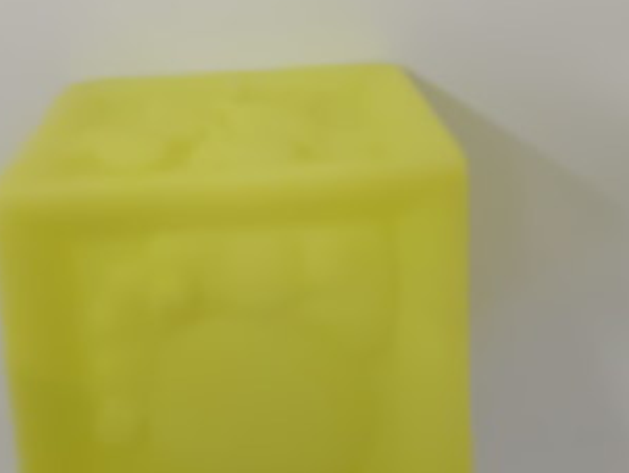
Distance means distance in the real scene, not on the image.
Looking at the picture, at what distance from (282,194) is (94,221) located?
0.068 feet

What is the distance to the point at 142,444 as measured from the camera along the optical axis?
12.5cm

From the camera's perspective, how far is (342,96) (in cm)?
14.3

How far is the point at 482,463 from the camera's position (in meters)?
0.185

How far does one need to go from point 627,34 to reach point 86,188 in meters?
0.089

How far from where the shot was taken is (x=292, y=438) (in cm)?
12.5

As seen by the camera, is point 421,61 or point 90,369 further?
point 421,61

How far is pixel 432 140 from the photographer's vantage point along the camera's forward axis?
12.5cm

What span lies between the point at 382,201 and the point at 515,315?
66mm

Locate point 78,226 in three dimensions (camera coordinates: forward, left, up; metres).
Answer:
(0.115, 0.026, 0.001)

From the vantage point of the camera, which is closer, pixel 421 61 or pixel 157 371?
pixel 157 371

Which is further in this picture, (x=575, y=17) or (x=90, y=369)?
(x=575, y=17)

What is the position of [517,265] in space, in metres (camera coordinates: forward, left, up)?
(0.172, -0.032, -0.004)

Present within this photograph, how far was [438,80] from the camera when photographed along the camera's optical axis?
6.35 inches

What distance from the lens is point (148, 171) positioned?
11.7cm

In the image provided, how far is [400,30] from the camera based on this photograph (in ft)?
0.520

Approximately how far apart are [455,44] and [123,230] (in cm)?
6.8

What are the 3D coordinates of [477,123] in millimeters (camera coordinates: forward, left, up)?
(164, -25, 17)

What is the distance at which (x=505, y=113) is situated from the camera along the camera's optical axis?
0.537ft

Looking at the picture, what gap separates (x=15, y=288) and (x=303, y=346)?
0.033m

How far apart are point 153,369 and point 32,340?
0.014 metres
